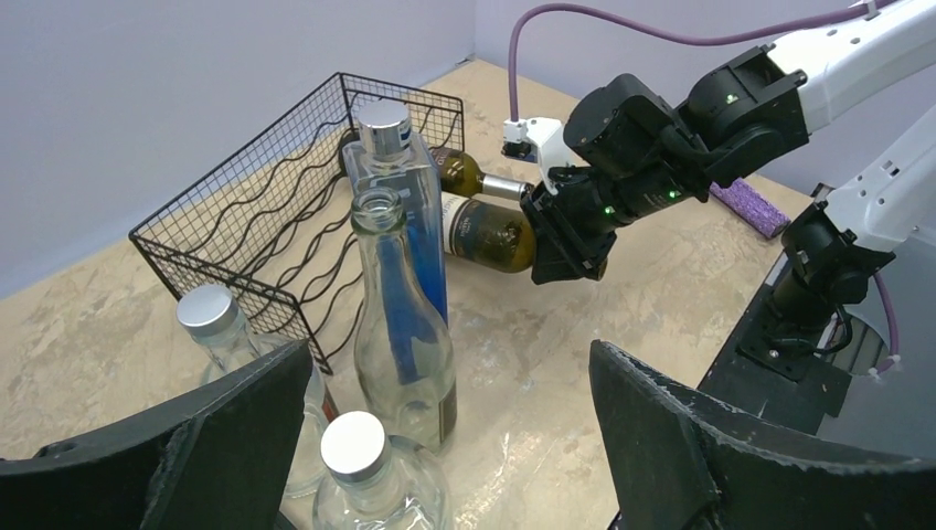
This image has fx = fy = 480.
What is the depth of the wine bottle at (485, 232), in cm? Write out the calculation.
True span ≈ 7.0 cm
Edges: (478, 263), (493, 204)
Span in pixels = sqrt((493 - 478)^2 + (263 - 204)^2) = 61 px
Depth = focal length * true span / span in pixels = 480 * 7.0 / 61 = 55.1 cm
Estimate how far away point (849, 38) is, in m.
0.32
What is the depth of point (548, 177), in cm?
45.3
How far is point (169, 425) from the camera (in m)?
0.08
